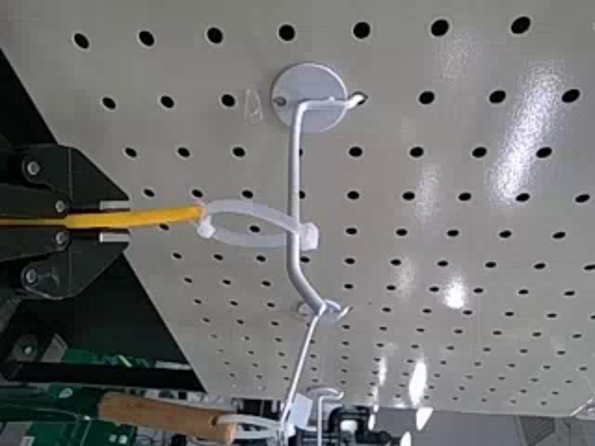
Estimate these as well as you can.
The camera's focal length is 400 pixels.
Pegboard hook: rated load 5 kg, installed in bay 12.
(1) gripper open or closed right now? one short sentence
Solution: The gripper is closed on a yellow strip.
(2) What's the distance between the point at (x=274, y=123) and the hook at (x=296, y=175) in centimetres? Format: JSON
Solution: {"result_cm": 5.2}
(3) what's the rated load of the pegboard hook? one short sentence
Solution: The hook's rated load is 5 kg.
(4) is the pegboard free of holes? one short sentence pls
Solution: No, it's covered in rows of holes.
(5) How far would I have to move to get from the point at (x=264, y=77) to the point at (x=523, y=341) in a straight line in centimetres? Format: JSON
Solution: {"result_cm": 28.9}
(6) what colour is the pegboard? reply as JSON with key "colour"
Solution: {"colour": "grey"}
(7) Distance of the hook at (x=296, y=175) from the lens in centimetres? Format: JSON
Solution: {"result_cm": 14.7}
